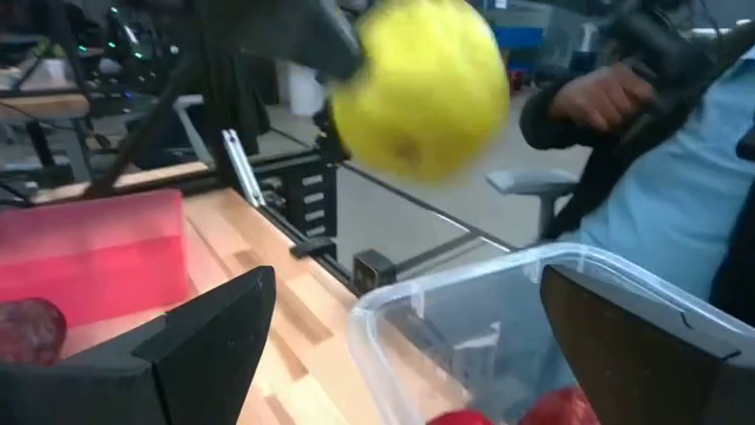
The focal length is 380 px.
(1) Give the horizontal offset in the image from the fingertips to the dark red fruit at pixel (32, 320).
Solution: Roughly 296 mm left.
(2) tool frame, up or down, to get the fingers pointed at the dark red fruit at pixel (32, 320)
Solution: The gripper should go down.
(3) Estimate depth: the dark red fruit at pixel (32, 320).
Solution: It's 310 mm away.
